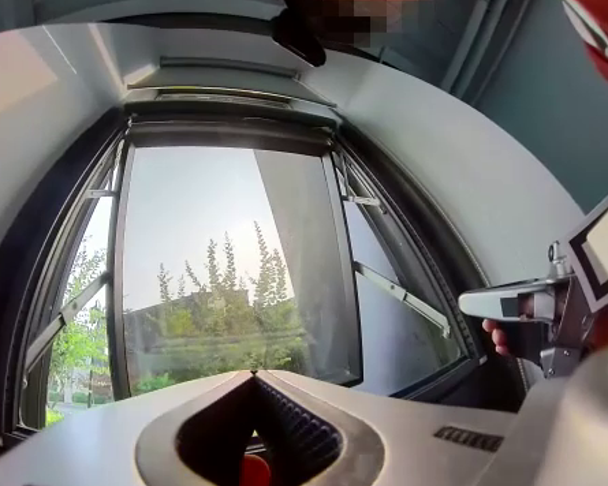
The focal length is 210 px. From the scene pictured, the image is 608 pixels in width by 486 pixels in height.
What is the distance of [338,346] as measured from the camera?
603 millimetres

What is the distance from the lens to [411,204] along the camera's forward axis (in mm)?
488

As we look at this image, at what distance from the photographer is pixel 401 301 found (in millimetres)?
509

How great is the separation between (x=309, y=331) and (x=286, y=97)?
2.521 ft

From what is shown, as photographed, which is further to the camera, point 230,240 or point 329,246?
point 329,246

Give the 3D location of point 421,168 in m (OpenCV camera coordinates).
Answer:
(0.294, -0.186, 0.495)

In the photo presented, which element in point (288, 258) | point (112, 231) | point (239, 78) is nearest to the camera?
point (112, 231)

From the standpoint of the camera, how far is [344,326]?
24.49 inches

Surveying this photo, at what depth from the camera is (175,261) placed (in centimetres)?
45.8

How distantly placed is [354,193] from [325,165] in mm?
156

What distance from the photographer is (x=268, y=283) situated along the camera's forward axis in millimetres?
557

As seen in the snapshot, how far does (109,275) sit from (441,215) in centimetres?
77.5

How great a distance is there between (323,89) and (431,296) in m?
0.942

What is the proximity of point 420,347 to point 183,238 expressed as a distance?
0.679 m

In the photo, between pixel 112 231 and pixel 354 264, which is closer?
pixel 112 231

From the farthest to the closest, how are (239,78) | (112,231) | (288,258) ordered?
(239,78)
(288,258)
(112,231)

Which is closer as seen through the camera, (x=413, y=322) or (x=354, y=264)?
(x=413, y=322)

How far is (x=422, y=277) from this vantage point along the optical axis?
433mm

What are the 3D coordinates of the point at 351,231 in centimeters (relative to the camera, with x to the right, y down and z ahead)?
(15.3, -3.8, 67.3)

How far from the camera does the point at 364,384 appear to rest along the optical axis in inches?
21.82

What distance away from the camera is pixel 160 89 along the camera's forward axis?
0.484 meters

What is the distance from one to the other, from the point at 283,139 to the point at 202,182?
295 millimetres

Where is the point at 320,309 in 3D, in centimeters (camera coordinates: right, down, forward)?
(5.3, 19.8, 60.9)
